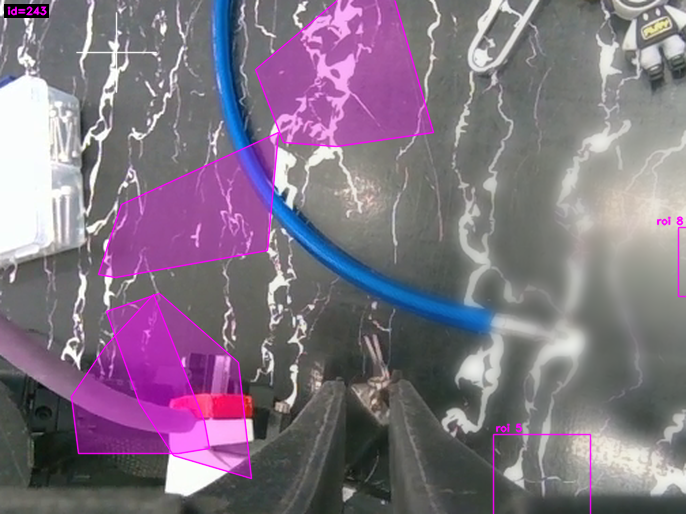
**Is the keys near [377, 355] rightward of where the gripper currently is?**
Yes.

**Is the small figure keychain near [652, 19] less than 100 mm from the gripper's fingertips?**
No.

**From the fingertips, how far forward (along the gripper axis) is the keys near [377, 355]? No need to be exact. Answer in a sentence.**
Only counting the approach direction, the keys near [377, 355] is forward of the fingertip plane by 119 mm.

